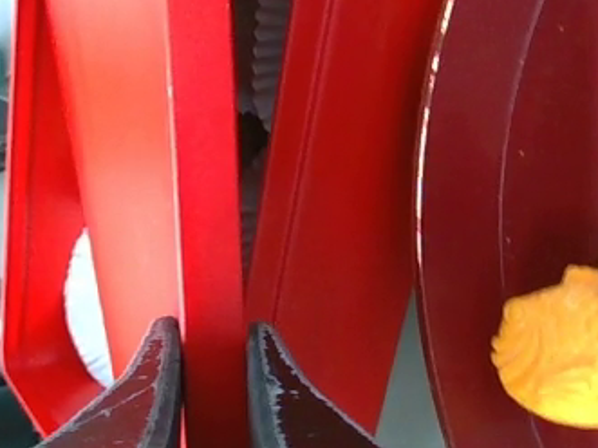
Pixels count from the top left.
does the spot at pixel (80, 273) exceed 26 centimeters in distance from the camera yes
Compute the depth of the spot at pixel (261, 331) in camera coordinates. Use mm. Maybe 135 millimeters.
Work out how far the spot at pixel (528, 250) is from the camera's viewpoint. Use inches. About 7.5 inches from the camera.
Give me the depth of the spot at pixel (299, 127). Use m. 0.174 meters, roughly.
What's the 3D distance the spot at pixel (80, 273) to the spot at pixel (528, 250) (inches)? Roughly 9.5 inches.
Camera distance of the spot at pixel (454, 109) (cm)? I'd say 18.7 centimeters.
